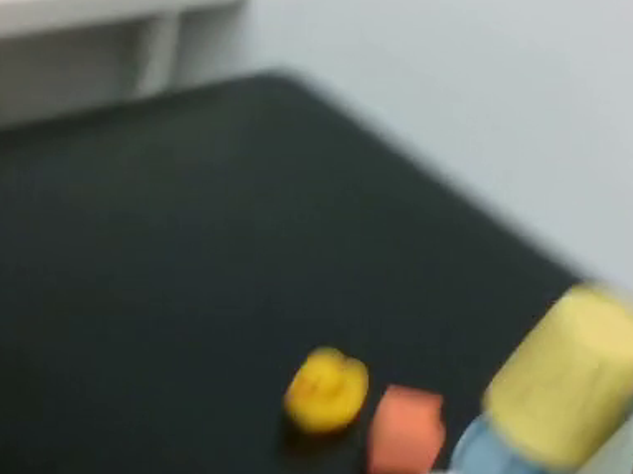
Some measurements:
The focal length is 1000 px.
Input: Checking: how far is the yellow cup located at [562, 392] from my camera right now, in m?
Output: 0.524 metres
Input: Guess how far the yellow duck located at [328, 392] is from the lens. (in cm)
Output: 58.2 centimetres
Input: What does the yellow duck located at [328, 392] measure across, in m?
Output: 0.043 metres
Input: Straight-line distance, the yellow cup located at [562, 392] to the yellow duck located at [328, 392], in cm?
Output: 13.4 centimetres
